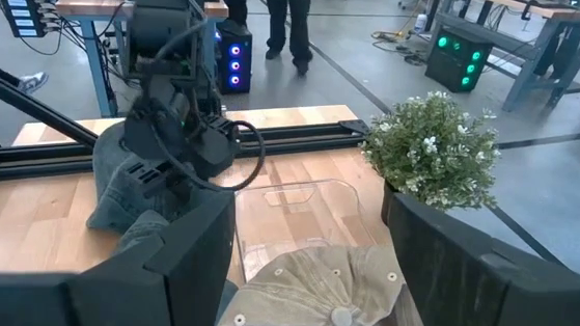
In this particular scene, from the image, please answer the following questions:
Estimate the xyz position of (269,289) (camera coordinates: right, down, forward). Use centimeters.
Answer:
(-1.7, 10.3, 27.8)

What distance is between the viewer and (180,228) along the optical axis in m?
0.078

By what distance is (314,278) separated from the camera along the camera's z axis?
306mm

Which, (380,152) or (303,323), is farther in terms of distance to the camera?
(380,152)

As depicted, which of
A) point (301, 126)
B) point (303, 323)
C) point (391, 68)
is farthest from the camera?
point (391, 68)

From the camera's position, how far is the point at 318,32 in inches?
177.92

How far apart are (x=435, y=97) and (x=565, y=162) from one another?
2688 mm

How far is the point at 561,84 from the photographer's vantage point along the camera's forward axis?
324.5 cm

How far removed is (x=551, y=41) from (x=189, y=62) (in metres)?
3.579

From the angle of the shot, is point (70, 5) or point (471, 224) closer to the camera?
point (70, 5)

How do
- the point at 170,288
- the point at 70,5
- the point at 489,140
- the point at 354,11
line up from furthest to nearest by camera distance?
the point at 354,11, the point at 70,5, the point at 489,140, the point at 170,288

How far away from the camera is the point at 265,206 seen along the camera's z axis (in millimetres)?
576

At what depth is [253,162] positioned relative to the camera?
2.199 feet

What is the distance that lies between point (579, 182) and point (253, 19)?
3.840 meters

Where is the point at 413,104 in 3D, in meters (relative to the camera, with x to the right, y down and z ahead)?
(0.172, -0.082, 0.472)

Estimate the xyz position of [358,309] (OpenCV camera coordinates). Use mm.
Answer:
(56, 120, 279)

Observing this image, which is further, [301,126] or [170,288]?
[301,126]

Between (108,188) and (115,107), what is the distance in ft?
5.418

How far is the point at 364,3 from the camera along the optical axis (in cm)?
563.6

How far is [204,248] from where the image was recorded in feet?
0.254

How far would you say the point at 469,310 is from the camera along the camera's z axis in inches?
2.72

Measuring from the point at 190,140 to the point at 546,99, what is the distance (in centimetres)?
407.7

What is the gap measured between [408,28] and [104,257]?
5239 mm
